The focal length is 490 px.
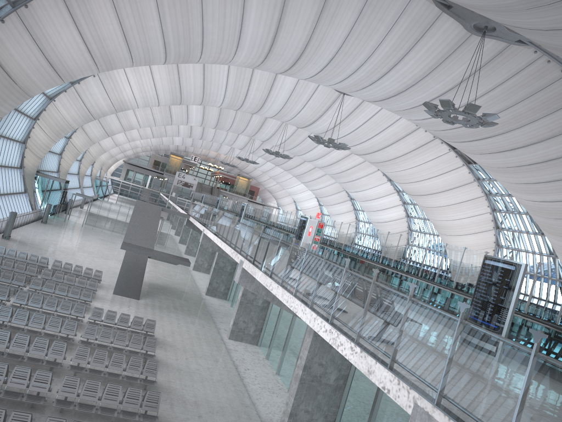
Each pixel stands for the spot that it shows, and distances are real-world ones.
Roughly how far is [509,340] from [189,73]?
42348 millimetres

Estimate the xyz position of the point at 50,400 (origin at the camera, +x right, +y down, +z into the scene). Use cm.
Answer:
(-612, 503, 1290)

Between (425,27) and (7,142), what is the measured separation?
3198cm

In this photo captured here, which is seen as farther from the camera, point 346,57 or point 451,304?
point 346,57

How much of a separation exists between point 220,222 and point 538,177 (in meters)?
27.3

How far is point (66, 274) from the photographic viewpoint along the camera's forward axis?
25.7 meters

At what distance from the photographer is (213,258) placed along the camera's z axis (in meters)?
44.1

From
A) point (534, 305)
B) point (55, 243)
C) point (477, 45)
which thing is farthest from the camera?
point (55, 243)

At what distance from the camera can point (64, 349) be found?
48.4ft

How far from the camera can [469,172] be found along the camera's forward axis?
49519 millimetres

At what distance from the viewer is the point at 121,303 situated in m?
24.9

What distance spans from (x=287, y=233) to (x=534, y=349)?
23113 millimetres

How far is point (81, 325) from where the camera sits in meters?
19.6

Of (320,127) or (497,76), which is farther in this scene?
(320,127)

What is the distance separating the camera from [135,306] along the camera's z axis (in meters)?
25.1

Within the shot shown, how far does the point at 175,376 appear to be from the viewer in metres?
17.2

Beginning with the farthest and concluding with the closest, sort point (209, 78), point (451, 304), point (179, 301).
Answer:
point (209, 78) > point (179, 301) > point (451, 304)

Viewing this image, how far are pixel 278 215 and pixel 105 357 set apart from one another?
21323mm

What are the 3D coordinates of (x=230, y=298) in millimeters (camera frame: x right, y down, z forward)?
(-3467, 6043, 33597)

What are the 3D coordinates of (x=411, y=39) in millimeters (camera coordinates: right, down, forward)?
(7461, -9775, 27741)

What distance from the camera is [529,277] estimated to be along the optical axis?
40.0 feet

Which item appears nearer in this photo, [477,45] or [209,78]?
[477,45]

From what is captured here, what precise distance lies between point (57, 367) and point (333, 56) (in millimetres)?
23205
